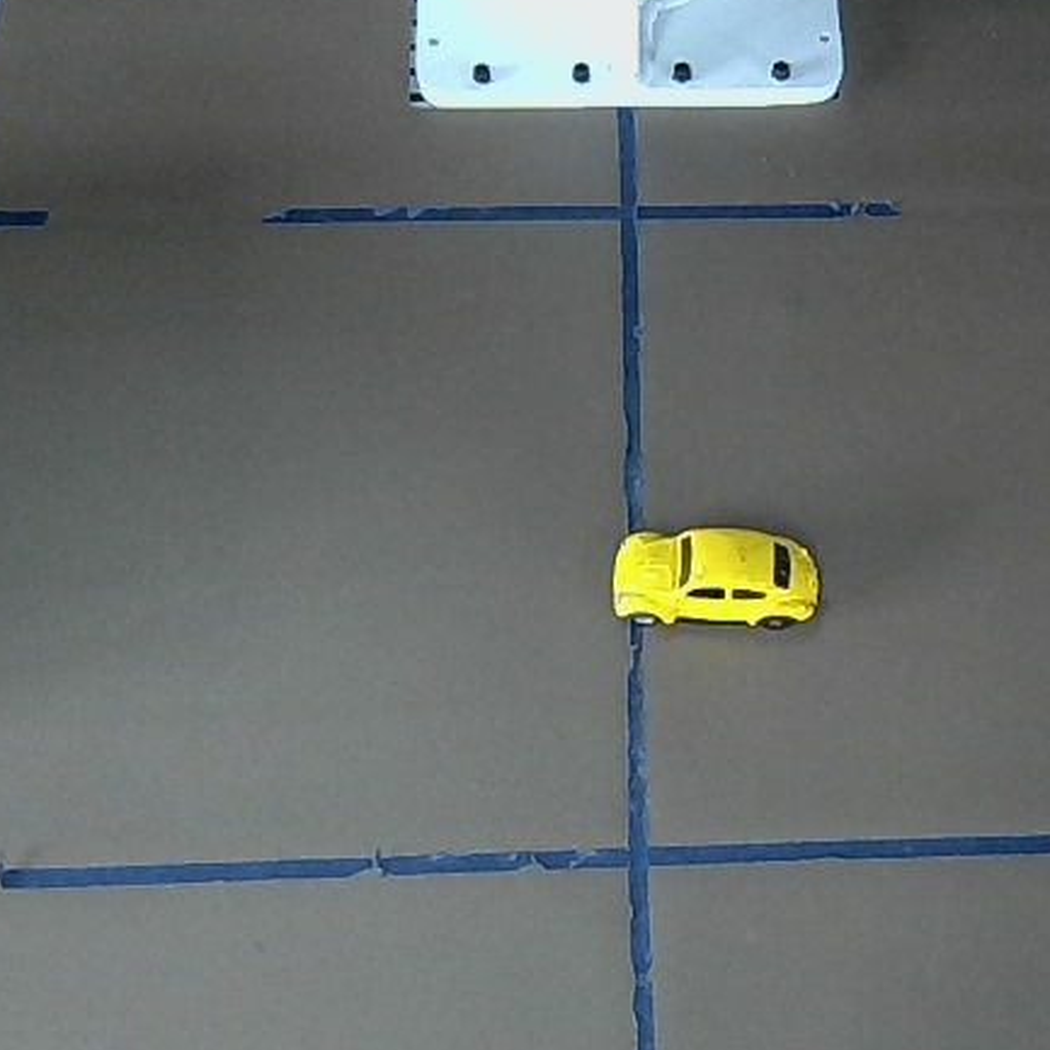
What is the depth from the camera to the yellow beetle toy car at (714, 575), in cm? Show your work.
Physical size ≈ 10.9 cm
Opposite edges: (609, 575), (818, 575)
Size in the image = 818 − 609 = 209 px
Focal length ≈ 1670 px
Distance = focal length × physical size ÷ size in the image = 1670 × 10.9 ÷ 209 = 87.1 cm
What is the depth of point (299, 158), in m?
1.006
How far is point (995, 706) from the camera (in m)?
0.878
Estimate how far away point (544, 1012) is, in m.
0.803
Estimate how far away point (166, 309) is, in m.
0.959
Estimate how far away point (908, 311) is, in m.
0.974
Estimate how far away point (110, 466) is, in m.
0.911
